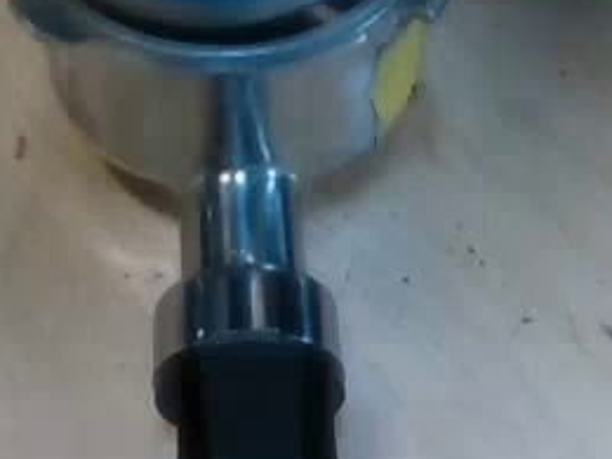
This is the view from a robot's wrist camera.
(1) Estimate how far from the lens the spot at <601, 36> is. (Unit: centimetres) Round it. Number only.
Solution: 25
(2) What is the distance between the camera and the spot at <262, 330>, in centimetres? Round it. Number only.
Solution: 19
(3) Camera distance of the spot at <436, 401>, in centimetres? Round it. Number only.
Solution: 21
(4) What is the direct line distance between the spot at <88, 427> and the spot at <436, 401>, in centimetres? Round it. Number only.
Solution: 5
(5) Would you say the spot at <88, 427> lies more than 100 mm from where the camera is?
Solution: Yes.
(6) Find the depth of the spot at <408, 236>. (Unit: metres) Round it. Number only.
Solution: 0.23
